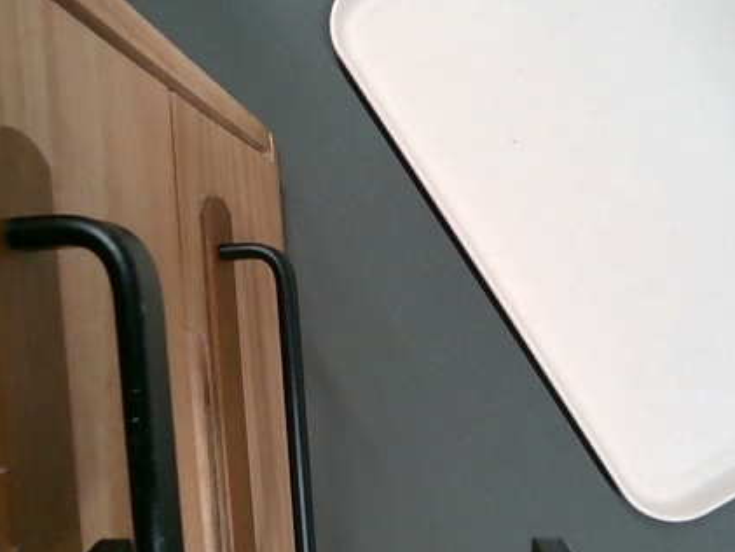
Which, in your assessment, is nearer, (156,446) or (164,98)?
(156,446)

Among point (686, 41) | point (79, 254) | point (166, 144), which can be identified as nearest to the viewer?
point (79, 254)

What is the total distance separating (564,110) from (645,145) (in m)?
0.051

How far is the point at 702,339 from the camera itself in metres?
0.390

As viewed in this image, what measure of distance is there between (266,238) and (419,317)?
0.106 metres

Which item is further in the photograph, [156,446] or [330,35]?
[330,35]

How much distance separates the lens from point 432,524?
0.411 meters

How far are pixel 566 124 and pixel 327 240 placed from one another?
0.520ft

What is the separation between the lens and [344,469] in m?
0.419

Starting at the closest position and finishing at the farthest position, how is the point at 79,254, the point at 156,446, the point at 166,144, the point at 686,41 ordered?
1. the point at 156,446
2. the point at 79,254
3. the point at 166,144
4. the point at 686,41

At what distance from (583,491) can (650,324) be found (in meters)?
0.108

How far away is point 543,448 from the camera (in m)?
0.402

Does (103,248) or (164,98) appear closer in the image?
(103,248)

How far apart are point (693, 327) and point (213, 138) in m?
0.289

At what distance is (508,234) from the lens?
0.406 metres

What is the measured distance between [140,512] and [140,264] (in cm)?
5.7

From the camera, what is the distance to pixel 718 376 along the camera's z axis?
38.9cm

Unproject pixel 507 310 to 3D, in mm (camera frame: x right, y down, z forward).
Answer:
(83, 21, 399)

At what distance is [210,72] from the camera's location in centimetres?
43.0

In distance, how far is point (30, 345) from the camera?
0.160 m

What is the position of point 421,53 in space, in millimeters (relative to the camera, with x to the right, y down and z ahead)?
(33, -133, 414)

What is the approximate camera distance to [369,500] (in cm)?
41.6

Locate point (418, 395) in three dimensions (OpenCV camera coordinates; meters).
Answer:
(0.031, 0.074, 0.413)
